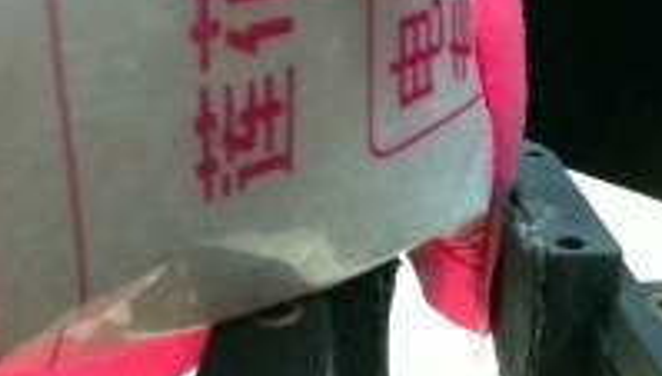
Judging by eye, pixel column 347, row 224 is 3 inches from the camera.
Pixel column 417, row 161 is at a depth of 3 inches.
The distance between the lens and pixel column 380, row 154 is 3 inches.
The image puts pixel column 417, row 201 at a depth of 3 inches.
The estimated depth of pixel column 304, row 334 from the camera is 3 inches.
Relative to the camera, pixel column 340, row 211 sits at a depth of 3 inches.
